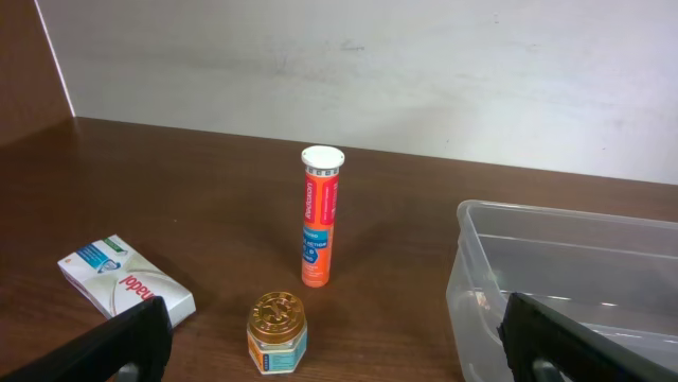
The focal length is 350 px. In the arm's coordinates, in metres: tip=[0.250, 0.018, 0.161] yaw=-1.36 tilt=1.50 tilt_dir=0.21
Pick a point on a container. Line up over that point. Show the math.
Container: at (321, 157)
Spot straight below the gripper: below the image
Gap right in the image ≈ -0.012 m
Gap up in the image ≈ 0.188 m
Image right, in the arm's axes = (cos(yaw), sin(yaw)) = (cos(-1.36), sin(-1.36)) = (0.209, -0.978)
Image up, in the arm's axes = (-sin(yaw), cos(yaw)) = (0.978, 0.209)
Move = gap right · image right + gap up · image up = -0.012 · (0.209, -0.978) + 0.188 · (0.978, 0.209) = (0.181, 0.051) m
Target = tip + move = (0.250, 0.018) + (0.181, 0.051) = (0.431, 0.069) m
Distance to move = √(0.181² + 0.051²) = 0.188 m
Already lined up (within 0.02 m)? 0.188 ≥ 0.02, so no
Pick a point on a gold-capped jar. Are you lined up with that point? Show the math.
Gold-capped jar: at (277, 319)
Spot straight below the gripper: below the image
Gap right in the image ≈ -0.033 m
Gap up in the image ≈ 0.095 m
Image right, in the arm's axes = (cos(yaw), sin(yaw)) = (cos(-1.36), sin(-1.36)) = (0.209, -0.978)
Image up, in the arm's axes = (-sin(yaw), cos(yaw)) = (0.978, 0.209)
Move = gap right · image right + gap up · image up = -0.033 · (0.209, -0.978) + 0.095 · (0.978, 0.209) = (0.086, 0.052) m
Target = tip + move = (0.250, 0.018) + (0.086, 0.052) = (0.336, 0.070) m
Distance to move = √(0.086² + 0.052²) = 0.100 m
Lined up (within 0.02 m)? 0.100 ≥ 0.02, so no
